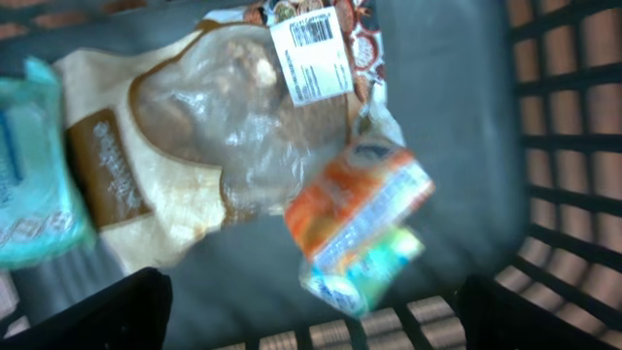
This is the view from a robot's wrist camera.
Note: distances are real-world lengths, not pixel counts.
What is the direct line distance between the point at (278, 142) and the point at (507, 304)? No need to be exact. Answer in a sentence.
The straight-line distance between the point at (278, 142) and the point at (507, 304) is 14 centimetres.
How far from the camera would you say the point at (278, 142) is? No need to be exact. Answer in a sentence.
The estimated depth of the point at (278, 142) from the camera is 19 centimetres.
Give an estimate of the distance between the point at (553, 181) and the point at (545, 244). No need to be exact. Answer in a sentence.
The 3D distance between the point at (553, 181) and the point at (545, 244) comes to 4 centimetres.
